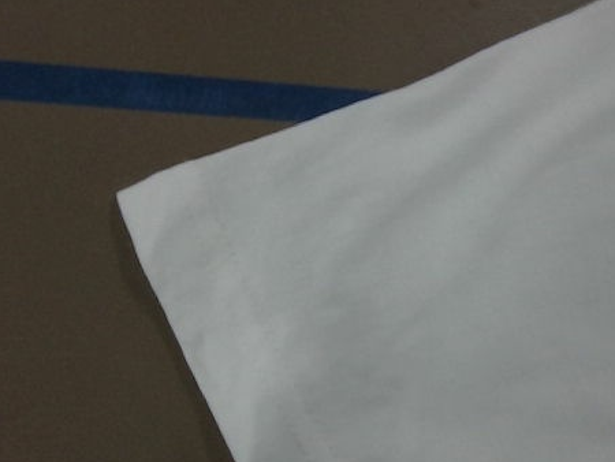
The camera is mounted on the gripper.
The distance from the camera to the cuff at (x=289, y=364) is 6.3 in.
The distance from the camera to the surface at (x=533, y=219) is 6.7 in.
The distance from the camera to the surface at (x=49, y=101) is 6.3 in.
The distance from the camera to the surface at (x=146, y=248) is 6.2 in.
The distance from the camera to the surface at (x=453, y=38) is 6.7 in.
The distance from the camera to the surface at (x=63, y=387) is 6.1 in.
